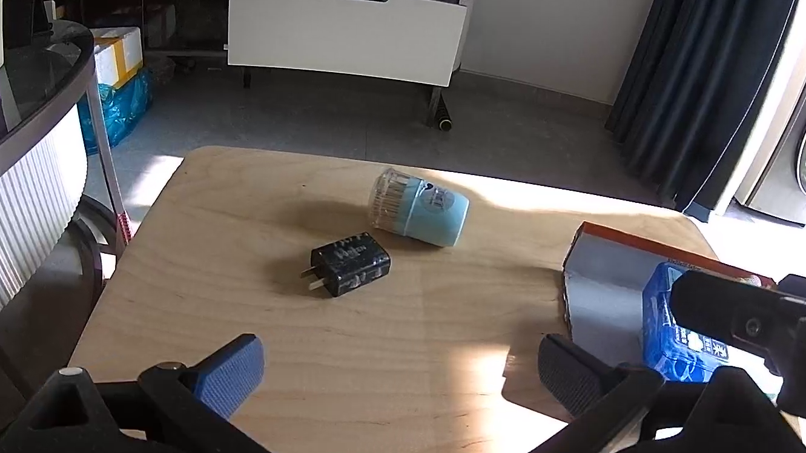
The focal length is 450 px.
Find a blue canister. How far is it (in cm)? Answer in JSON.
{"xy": [419, 216], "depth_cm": 32.2}
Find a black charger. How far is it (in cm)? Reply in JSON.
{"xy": [352, 263], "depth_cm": 28.9}
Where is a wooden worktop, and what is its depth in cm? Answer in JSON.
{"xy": [296, 306], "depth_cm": 28.0}
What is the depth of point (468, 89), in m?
1.552
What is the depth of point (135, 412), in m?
0.079
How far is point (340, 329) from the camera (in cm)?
27.3
